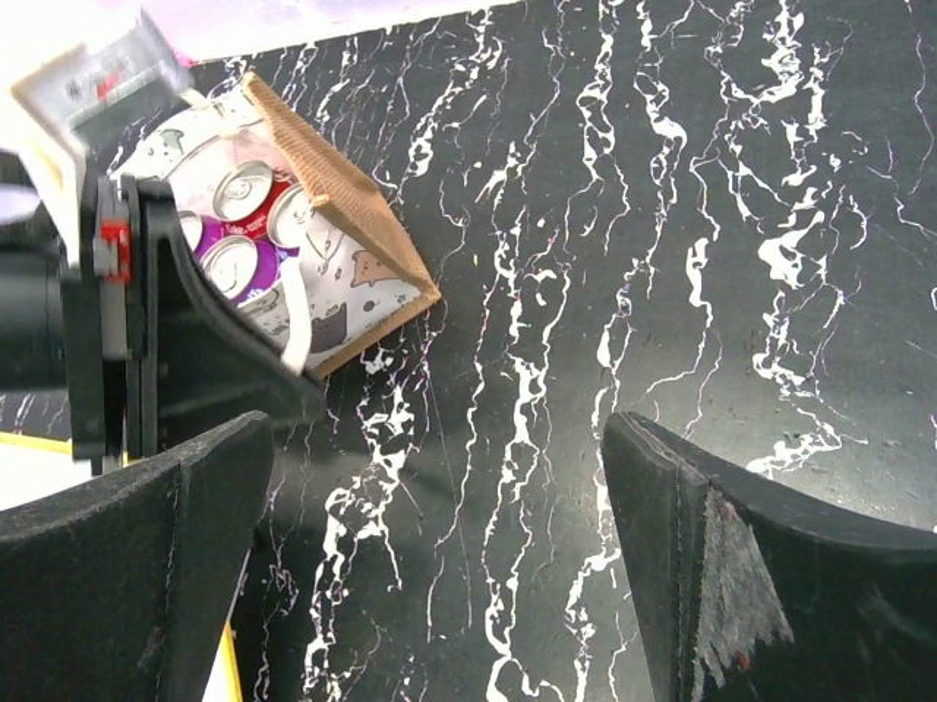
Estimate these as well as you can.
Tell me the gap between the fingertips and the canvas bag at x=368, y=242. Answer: 0.238 metres
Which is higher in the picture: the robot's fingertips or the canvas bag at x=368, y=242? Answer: the canvas bag at x=368, y=242
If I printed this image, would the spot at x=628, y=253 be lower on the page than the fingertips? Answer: no
